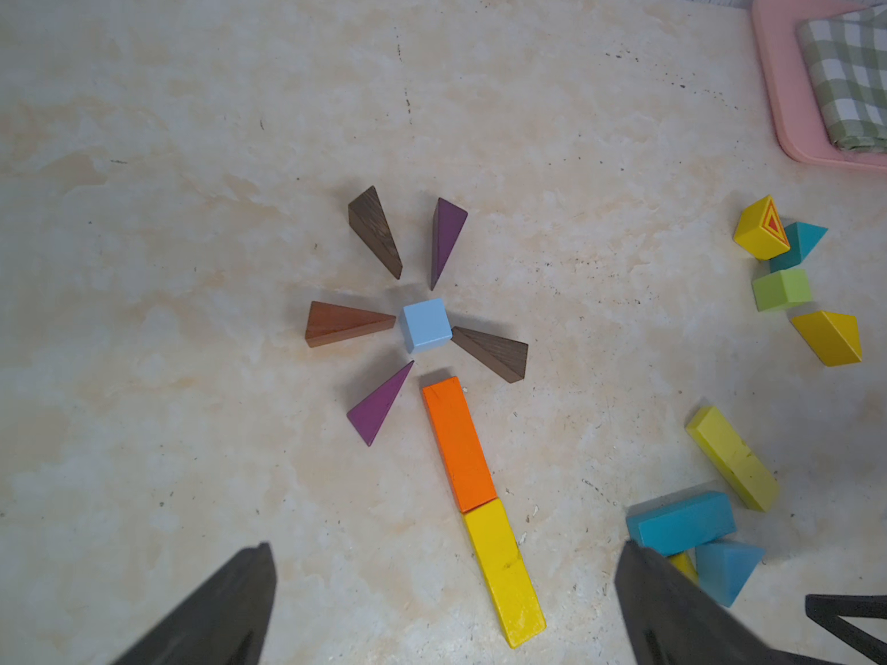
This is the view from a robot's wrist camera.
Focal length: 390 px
(1) Say the move that gets the fingers lined up with the teal triangle at pixel (729, 560).
Solution: 22.4 cm to the right and 18.3 cm down, then it's aligned.
(2) What side-to-side motion aligns the claw with the green cube at pixel (783, 290)?
Solution: Maybe 32.0 cm to the right.
(3) How far in the gripper's pointing direction does the teal triangle at pixel (729, 560) lie beyond the fingertips?
Solution: Approximately 12.9 cm.
(4) Tell me whether the jaws would still fall short of the orange bar once pushed 8 cm along their axis. True or false?
Solution: True.
(5) What's the remaining forward stroke to the light-blue cube at pixel (427, 331)?
Solution: 18.6 cm.
